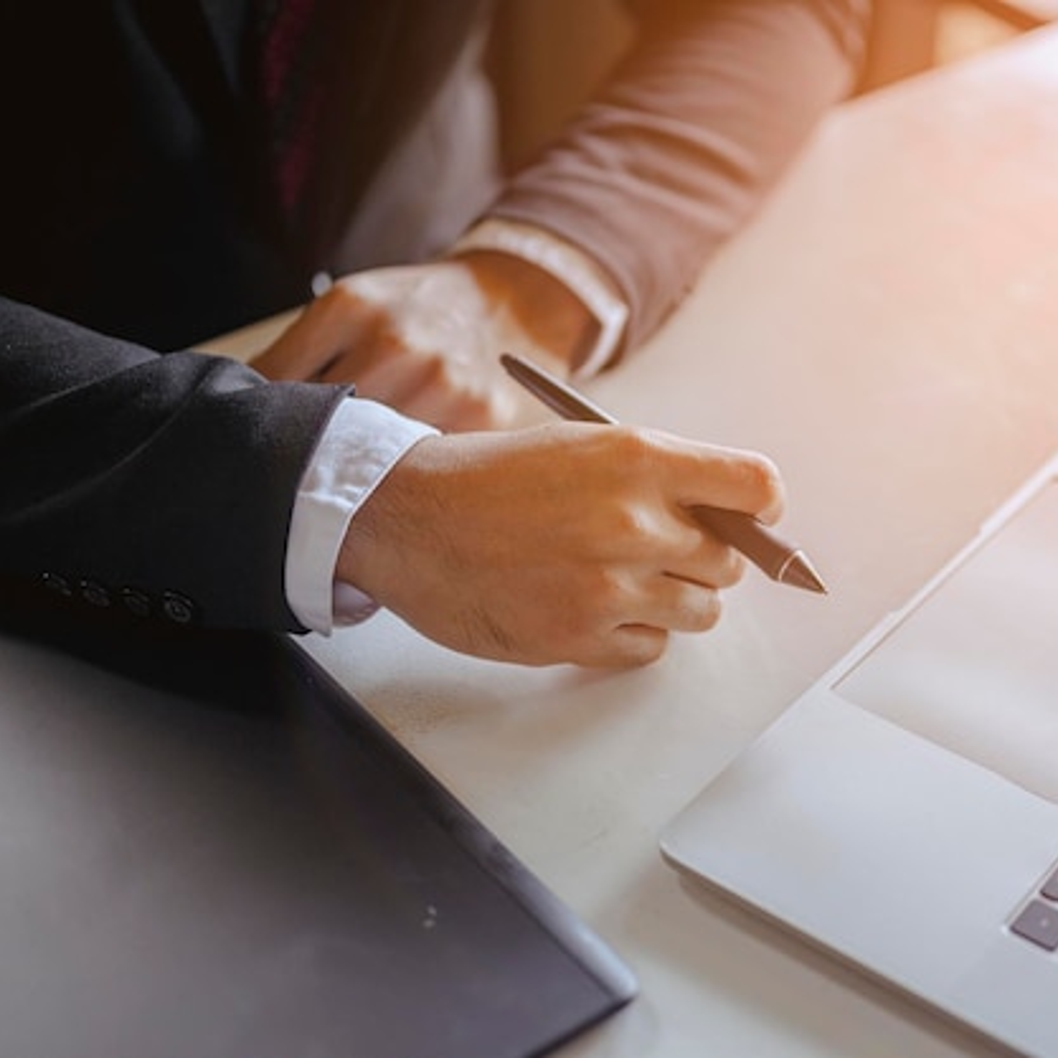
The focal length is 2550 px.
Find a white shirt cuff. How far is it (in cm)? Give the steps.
Position in the image: (336, 508)
Edge pixels: (305, 625), (374, 402)
Size in pixels = √((374 − 305)² + (625 − 402)²) = 233 px
Physical size ≈ 9.0 cm
Distance from the camera = focal length × physical size ÷ size in pixels = 2550 × 9.0 ÷ 233 = 98.5 cm
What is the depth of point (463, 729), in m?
0.97
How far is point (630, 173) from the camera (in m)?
1.27
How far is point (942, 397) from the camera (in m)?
1.16
